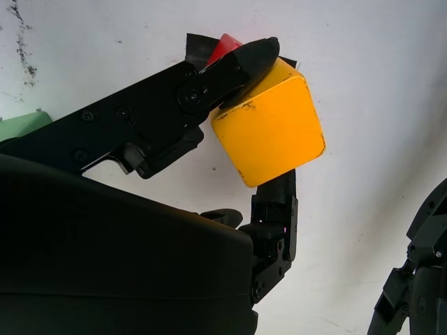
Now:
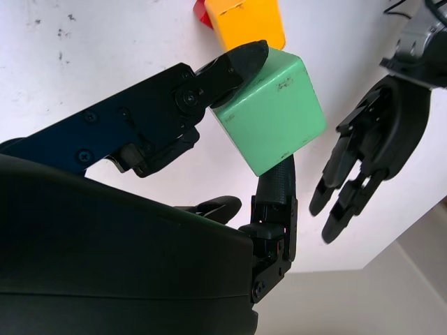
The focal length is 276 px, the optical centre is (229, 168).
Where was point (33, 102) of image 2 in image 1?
hidden
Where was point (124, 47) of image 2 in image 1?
hidden
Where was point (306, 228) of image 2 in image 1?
[356, 325]
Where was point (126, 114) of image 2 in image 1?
on the gripper
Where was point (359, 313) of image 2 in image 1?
out of view
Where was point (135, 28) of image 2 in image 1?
hidden
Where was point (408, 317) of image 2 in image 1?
out of view
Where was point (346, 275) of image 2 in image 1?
out of view
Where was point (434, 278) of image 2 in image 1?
out of view
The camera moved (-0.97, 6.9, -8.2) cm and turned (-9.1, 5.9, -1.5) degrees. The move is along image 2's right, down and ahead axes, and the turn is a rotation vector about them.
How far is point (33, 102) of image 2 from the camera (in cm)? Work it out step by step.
In image 1: hidden, so can't triangulate
Depth ≈ 31.2 cm
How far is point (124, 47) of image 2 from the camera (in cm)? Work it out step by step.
In image 1: hidden, so can't triangulate
Depth ≈ 29.2 cm
